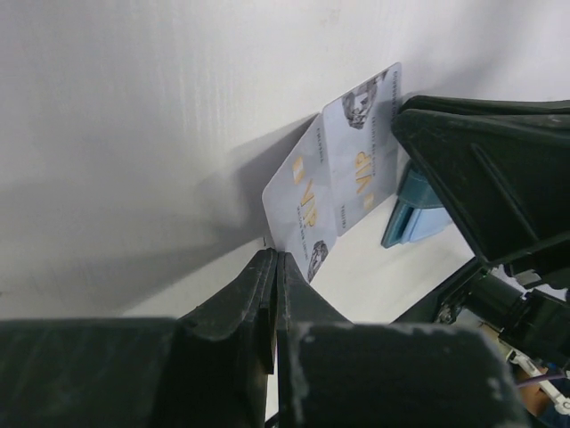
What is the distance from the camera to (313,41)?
12.9 centimetres

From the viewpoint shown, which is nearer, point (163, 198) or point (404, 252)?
point (163, 198)

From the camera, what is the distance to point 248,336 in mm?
64

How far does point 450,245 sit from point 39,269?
1.191ft

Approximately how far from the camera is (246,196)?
0.15m

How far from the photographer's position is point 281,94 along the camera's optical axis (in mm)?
132

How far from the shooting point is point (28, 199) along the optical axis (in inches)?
3.70

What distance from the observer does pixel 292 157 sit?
150mm

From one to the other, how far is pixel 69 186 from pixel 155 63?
0.141 ft

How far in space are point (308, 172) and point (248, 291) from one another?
7.9 centimetres

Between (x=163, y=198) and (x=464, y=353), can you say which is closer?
(x=464, y=353)

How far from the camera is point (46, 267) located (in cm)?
10.6

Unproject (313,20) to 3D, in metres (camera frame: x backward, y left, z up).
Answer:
(-0.125, -0.009, 0.071)

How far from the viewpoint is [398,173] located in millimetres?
220

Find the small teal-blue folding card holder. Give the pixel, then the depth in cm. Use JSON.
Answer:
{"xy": [414, 218], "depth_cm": 24.4}

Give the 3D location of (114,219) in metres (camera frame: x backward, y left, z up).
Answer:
(-0.113, 0.057, -0.001)

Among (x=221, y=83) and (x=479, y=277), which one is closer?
(x=221, y=83)

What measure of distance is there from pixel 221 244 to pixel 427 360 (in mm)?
126
